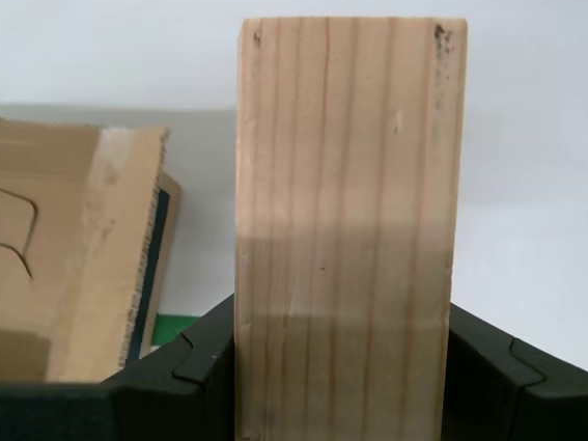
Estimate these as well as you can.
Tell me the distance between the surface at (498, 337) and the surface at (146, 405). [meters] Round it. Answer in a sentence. A straight line from the surface at (498, 337) to the surface at (146, 405) would be 0.06 meters long.
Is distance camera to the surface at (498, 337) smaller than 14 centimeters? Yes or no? yes
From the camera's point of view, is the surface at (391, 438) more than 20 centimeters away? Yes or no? no
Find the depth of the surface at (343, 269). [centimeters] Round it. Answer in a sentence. The depth of the surface at (343, 269) is 7 centimeters.
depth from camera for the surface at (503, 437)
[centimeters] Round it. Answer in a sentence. In camera coordinates, the surface at (503, 437) has a depth of 6 centimeters.
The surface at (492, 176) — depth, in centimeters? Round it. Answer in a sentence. The surface at (492, 176) appears at a camera distance of 33 centimeters.
